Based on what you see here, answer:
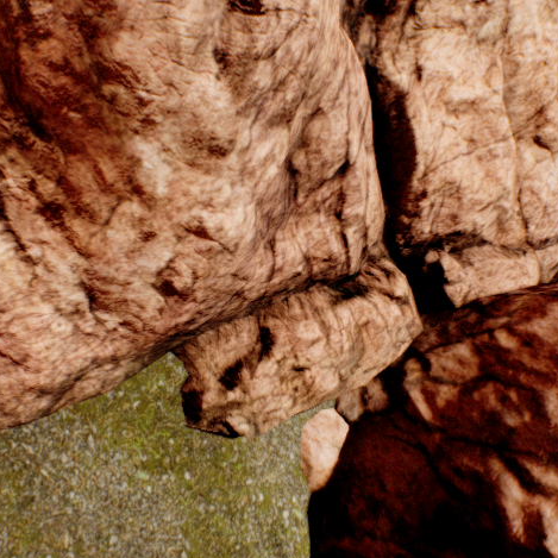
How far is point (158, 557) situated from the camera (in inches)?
158

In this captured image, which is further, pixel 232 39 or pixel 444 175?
pixel 444 175

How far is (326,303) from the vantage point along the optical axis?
453 cm

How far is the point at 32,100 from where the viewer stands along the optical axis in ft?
8.55

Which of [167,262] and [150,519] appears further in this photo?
[150,519]

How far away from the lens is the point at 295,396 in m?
4.41

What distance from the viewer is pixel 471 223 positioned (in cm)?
481

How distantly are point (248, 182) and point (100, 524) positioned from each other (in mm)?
3896

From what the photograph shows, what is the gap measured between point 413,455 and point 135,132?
423cm

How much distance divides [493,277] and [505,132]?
1.85m

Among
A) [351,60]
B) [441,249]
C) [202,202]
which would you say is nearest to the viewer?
[202,202]

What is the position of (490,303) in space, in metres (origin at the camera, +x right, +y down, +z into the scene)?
(2.78, 0.33, 4.98)

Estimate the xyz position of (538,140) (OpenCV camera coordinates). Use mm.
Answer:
(3304, -1753, 4874)

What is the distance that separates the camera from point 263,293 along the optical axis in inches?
165

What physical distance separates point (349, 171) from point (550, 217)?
347cm

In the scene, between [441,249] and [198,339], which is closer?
[198,339]

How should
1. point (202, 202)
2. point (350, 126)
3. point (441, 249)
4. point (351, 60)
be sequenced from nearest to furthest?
1. point (202, 202)
2. point (351, 60)
3. point (350, 126)
4. point (441, 249)

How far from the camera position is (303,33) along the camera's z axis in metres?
2.57

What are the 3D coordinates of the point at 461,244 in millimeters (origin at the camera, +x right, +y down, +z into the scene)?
(2453, -461, 5134)

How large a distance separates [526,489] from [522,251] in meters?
3.28

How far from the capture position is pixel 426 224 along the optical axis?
4736 mm

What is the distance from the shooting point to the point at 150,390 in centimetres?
431

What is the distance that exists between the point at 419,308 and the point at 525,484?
8.41ft
